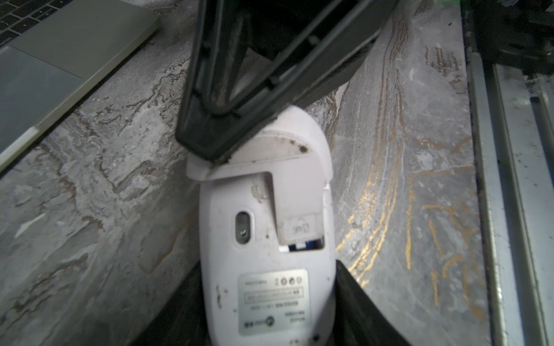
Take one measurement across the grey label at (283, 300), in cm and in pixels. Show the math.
True size ~ 2.7 cm
Endpoints: (238, 305), (309, 298)
Size in the image = sqrt((309 - 238)**2 + (305 - 298)**2) = 71 px
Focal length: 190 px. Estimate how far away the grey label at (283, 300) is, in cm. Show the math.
Distance = focal length * true size / size in the image = 190 * 2.7 / 71 = 7.2 cm
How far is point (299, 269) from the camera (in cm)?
7.6
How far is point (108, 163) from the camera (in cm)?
12.5
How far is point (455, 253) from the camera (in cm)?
10.4
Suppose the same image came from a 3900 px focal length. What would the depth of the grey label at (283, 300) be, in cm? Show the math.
Distance = focal length * true size / size in the image = 3900 * 2.7 / 71 = 148.3 cm
